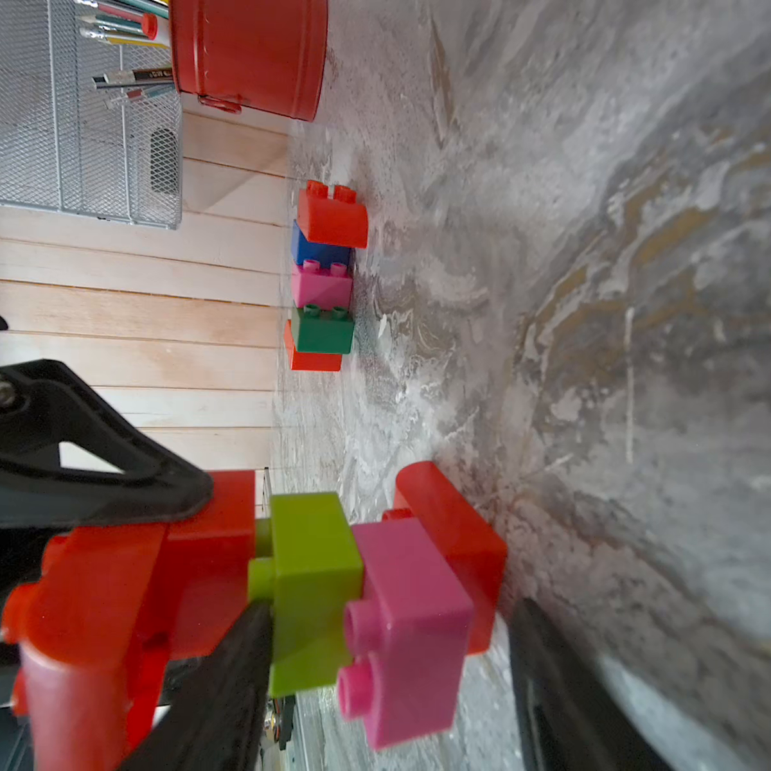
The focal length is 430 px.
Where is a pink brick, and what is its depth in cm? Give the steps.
Position in the image: (408, 624)
Edge pixels: (344, 629), (468, 641)
Size in pixels = √((468 − 344)² + (641 − 629)²) = 125 px
Real size ≈ 2.5 cm
Distance from the camera = focal length × real size / size in pixels = 430 × 2.5 / 125 = 8.6 cm
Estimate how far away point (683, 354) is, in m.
0.07
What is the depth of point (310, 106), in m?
0.38
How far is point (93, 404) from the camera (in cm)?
12.6
